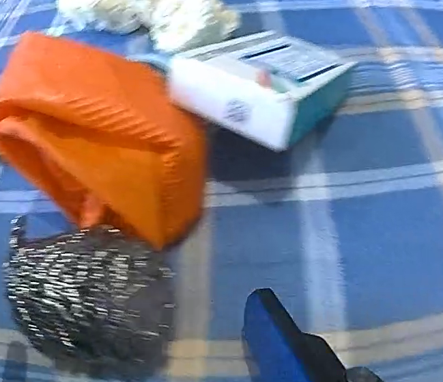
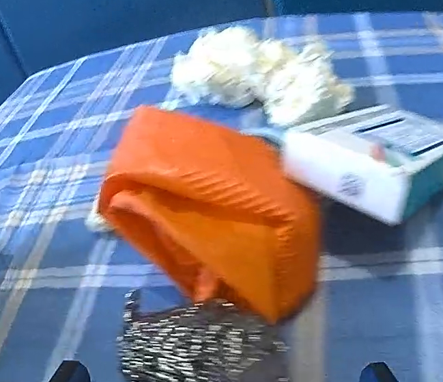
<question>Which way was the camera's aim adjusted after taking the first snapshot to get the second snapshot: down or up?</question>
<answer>up</answer>
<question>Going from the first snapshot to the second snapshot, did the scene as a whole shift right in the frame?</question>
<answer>yes</answer>
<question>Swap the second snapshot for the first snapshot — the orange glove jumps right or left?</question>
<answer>left</answer>
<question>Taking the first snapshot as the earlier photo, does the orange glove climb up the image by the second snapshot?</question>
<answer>no</answer>
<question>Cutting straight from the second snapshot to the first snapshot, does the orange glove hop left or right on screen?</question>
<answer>left</answer>
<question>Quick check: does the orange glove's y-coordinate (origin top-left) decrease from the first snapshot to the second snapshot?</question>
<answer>no</answer>
